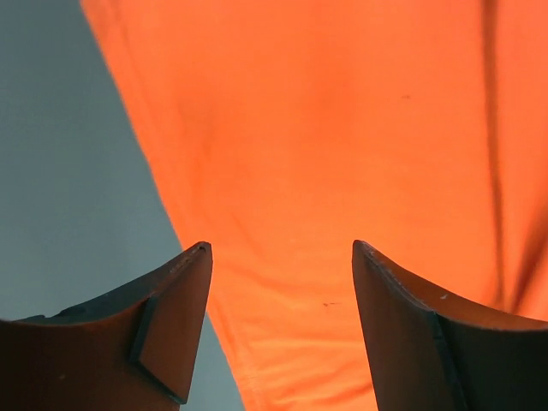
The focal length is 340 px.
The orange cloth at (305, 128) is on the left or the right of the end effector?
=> right
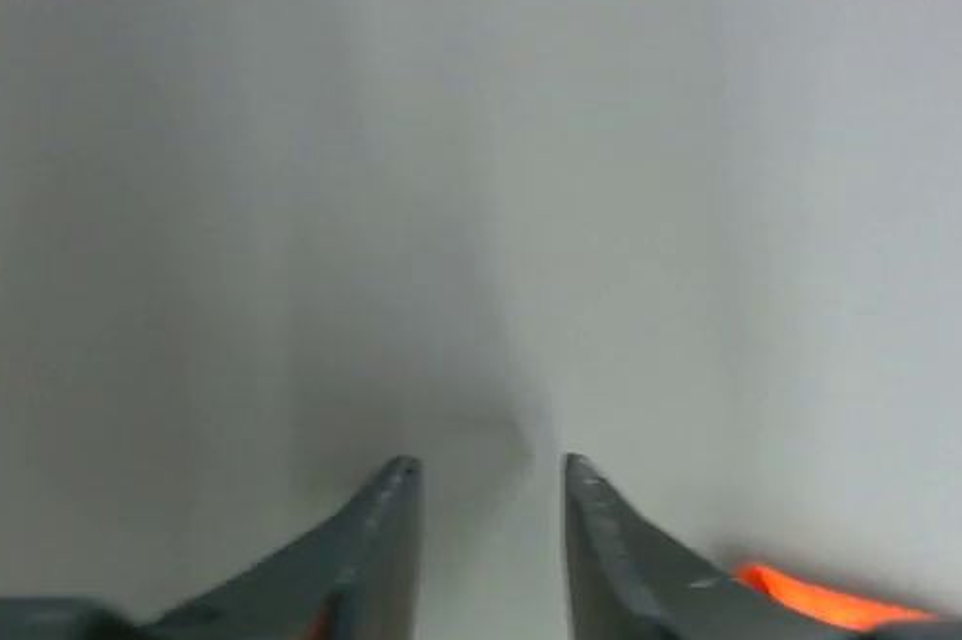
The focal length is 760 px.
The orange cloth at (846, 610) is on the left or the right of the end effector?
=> right
